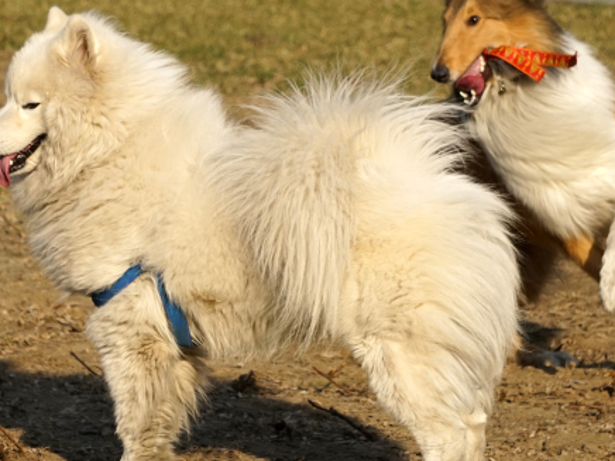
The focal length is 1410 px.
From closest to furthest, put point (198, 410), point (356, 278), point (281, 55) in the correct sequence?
point (356, 278)
point (198, 410)
point (281, 55)

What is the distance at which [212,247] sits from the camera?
4955mm

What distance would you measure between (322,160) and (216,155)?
495mm

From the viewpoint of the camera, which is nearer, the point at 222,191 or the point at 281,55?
the point at 222,191

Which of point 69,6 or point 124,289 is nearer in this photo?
point 124,289

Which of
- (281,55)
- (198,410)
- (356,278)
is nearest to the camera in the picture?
(356,278)

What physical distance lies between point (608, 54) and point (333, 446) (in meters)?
7.15

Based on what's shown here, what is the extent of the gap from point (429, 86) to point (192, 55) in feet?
6.36

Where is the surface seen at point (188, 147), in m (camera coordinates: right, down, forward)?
(-0.44, -0.30, 5.15)

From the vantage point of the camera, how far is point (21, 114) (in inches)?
202

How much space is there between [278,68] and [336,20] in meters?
2.01

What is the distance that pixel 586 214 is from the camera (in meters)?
6.40

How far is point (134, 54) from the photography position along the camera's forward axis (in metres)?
5.25

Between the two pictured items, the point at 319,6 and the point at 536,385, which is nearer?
the point at 536,385

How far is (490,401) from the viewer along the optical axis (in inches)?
200

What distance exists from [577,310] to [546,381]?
1.12 meters

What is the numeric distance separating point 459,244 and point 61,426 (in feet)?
6.83

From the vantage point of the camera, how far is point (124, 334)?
5.05m

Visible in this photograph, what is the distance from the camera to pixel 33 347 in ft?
21.9

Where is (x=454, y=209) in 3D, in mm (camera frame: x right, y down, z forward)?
(487, -71, 4725)

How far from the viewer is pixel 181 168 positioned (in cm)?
512

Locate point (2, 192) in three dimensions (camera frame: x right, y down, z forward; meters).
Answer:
(-1.92, -0.24, 8.76)

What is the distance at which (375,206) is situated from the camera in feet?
15.4
